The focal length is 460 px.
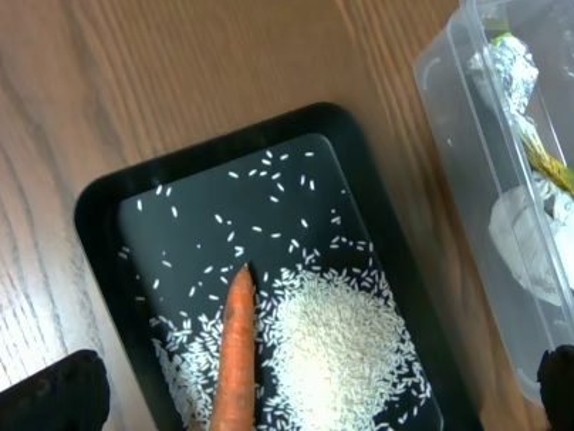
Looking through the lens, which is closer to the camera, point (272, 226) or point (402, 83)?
point (272, 226)

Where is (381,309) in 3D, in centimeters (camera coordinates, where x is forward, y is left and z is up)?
(33.3, -6.9, -6.8)

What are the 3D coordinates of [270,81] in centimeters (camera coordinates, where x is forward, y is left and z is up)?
(33.6, 1.1, 9.7)

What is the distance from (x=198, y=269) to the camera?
31.5 cm

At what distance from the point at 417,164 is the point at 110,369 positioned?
257 mm

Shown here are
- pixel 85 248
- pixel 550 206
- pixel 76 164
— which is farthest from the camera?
pixel 550 206

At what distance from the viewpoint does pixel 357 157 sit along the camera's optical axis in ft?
1.063

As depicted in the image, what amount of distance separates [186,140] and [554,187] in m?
0.272

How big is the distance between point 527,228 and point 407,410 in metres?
0.157

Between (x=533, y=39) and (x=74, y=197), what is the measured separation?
0.362 metres

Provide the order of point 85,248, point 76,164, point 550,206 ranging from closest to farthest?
point 85,248 → point 76,164 → point 550,206

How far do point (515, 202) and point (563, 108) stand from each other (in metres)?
0.135

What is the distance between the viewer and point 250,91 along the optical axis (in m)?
0.333

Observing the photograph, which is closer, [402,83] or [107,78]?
[107,78]

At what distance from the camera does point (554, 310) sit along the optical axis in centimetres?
28.1

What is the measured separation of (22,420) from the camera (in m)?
0.073

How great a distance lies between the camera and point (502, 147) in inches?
10.82

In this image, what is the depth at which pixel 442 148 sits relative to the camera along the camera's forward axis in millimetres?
350

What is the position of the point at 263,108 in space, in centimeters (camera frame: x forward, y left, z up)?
(33.4, 1.6, 7.7)

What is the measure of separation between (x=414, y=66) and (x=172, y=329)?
0.264m

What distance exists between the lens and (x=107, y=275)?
29.5 centimetres

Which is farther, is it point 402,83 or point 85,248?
point 402,83

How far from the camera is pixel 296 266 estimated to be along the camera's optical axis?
326mm
